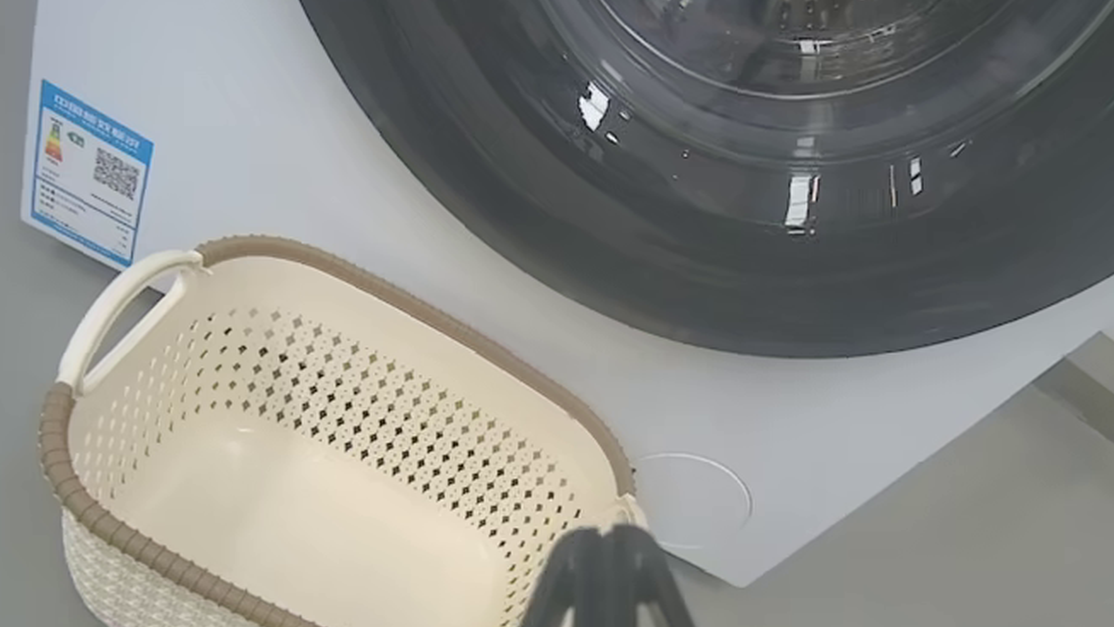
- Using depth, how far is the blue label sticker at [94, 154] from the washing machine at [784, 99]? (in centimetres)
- 37.9 centimetres.
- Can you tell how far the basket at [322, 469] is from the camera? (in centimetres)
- 54.1 centimetres.
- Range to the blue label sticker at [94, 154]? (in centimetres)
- 46.1 centimetres.
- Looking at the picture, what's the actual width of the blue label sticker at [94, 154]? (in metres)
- 0.066 metres.
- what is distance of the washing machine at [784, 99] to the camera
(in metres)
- 0.417 metres.
